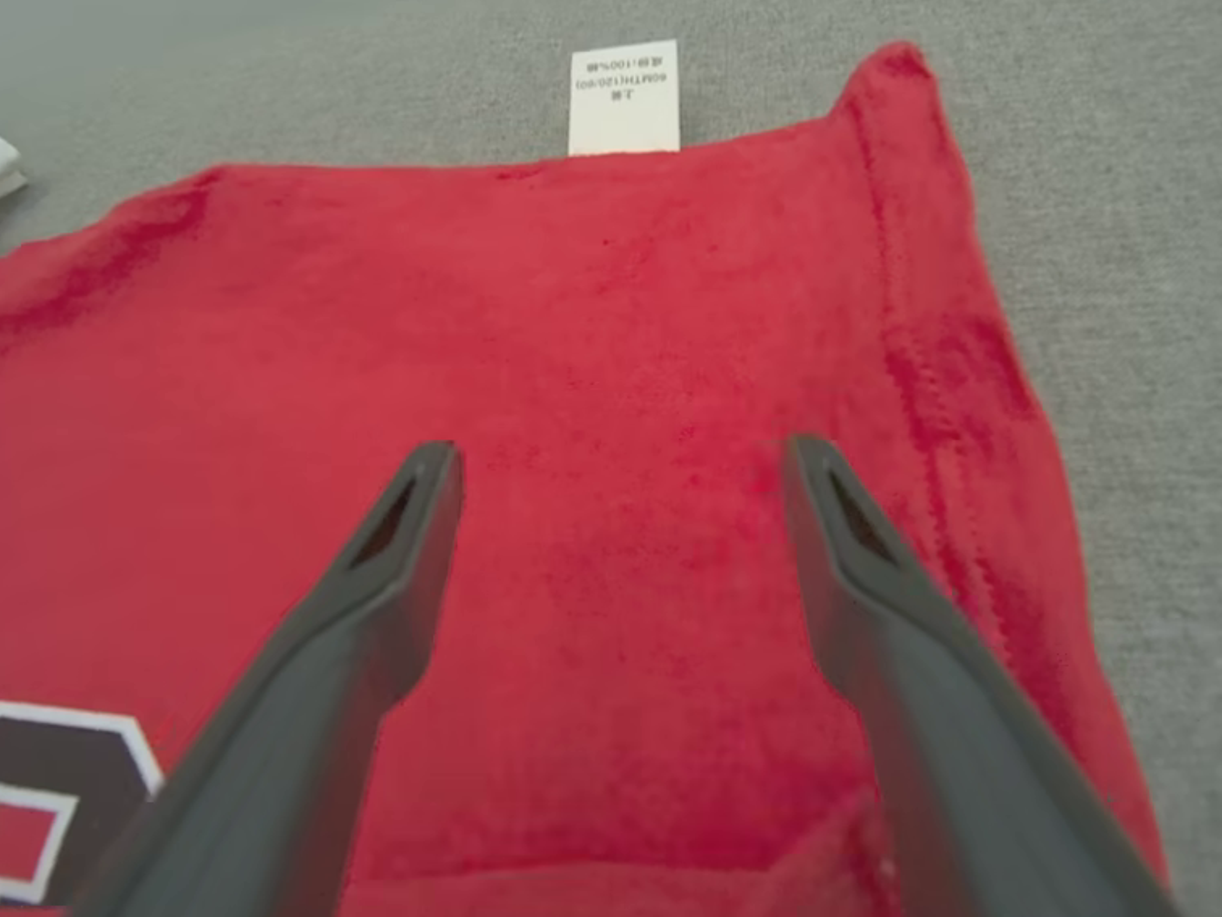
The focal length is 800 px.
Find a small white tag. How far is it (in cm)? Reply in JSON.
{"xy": [623, 80], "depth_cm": 19.2}
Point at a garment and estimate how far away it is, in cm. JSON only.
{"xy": [68, 447], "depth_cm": 18.0}
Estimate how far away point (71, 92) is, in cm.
32.9
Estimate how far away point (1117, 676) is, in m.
0.109
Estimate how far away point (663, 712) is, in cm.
11.7
